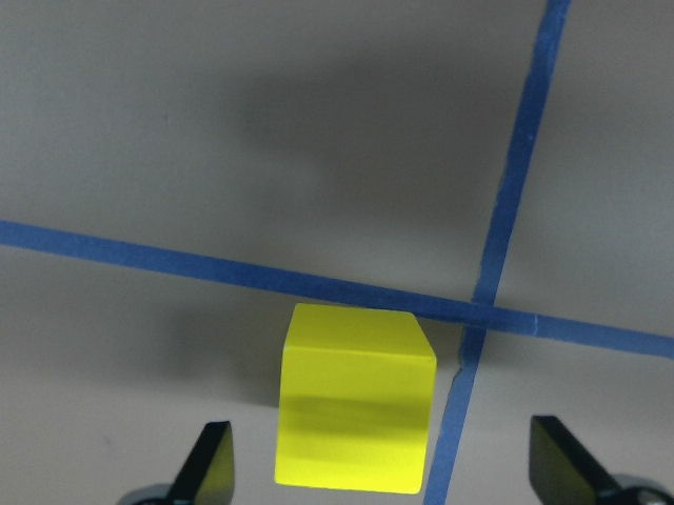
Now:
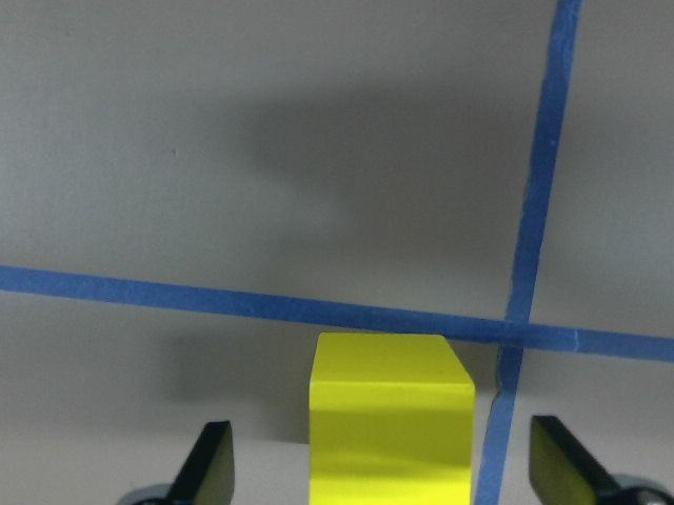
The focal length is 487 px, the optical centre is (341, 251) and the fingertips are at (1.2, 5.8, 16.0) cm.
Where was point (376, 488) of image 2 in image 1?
[339, 449]
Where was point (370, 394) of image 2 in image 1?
[340, 361]
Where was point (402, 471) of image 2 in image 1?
[364, 432]
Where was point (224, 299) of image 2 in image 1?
[206, 265]
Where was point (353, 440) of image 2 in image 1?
[321, 403]
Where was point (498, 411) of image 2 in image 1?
[458, 387]
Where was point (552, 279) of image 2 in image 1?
[519, 265]
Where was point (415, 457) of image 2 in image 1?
[377, 420]
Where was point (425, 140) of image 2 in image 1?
[410, 122]
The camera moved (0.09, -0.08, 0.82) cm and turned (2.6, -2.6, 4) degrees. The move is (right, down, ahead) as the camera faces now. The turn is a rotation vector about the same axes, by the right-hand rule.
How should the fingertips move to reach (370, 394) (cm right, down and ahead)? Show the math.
Same point in image 1: (340, 361)
Lens distortion: small
With the camera's turn undone = (340, 361) rotated by (-2.6, 2.6, -4) degrees = (371, 384)
Shift in y = 384 - 394 = -10 px
Pixels from centre = 384 - 251 = 133 px
Depth = (focal length * move down - pixels from centre * move ahead) / shift = (487 * (-0.08) - 133 * 0.82) / (-10) = (-38.96 - 109.06) / (-10) = -148.02 / (-10) = 14.8 cm
Right of the camera = (x - centre x) * depth / focal length = (370 - 341) * 14.8 / 487 = 0.9 cm
Down from the camera = (y - centre y) * depth / focal length = (394 - 251) * 14.8 / 487 = 4.3 cm
Offset = (right, down, depth) - fingertips = (0.9, 4.3, 14.8) - (1.2, 5.8, 16.0) = (-0.3, -1.5, -1.2) cm
Is that point where the fingertips would close? maybe
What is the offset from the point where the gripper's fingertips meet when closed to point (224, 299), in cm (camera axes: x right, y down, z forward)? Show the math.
Same point in image 1: (206, 265)
Lens distortion: small
With the camera's turn undone = (206, 265) rotated by (-2.6, 2.6, -4) degrees = (231, 295)
Shift in x = 231 - 224 = 7 px, too small to triangulate
Estimated depth ~ 19.5 cm
Right of the camera = (x - centre x) * depth / focal length = (224 - 341) * 19.5 / 487 = -4.7 cm
Down from the camera = (y - centre y) * depth / focal length = (299 - 251) * 19.5 / 487 = 1.9 cm
Offset = (right, down, depth) - fingertips = (-4.7, 1.9, 19.5) - (1.2, 5.8, 16.0) = (-5.9, -3.9, 3.5) cm
Is that point where the fingertips would close? no
